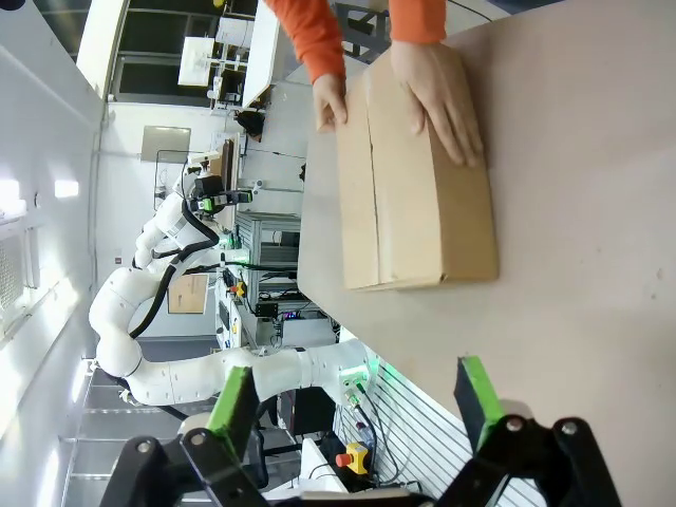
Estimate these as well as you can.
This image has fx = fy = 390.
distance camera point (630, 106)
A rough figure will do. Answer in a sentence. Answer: Relative to the camera, point (630, 106) sits at a depth of 29 centimeters.
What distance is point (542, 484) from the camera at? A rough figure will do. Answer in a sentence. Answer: In camera coordinates, point (542, 484) has a depth of 9 centimeters.
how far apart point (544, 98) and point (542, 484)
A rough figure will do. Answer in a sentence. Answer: The direct distance between point (544, 98) and point (542, 484) works out to 46 centimeters.
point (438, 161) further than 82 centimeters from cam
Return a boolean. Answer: False
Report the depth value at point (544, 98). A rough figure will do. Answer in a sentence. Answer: Point (544, 98) has a depth from the camera of 40 centimeters.
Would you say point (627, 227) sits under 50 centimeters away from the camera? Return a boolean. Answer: True
